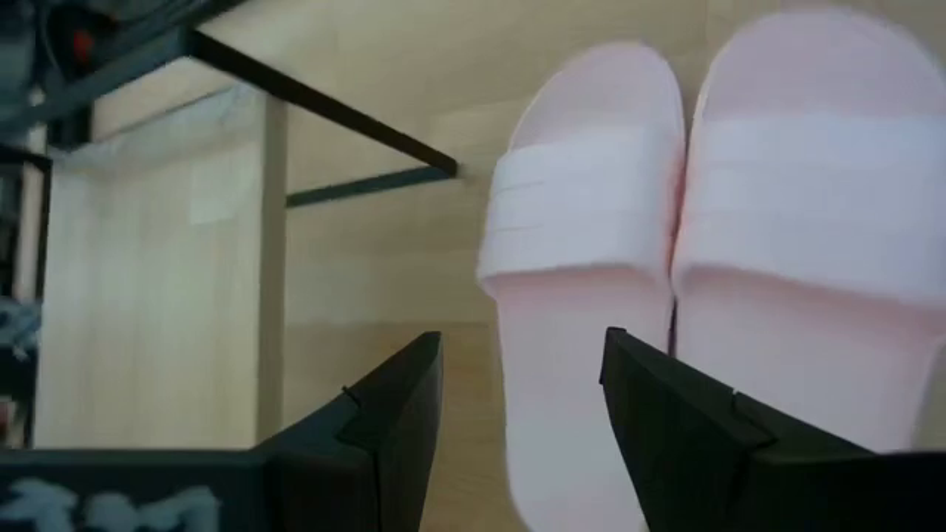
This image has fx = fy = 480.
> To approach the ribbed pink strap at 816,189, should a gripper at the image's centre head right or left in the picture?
right
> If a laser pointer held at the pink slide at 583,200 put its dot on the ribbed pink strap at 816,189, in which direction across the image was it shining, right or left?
right
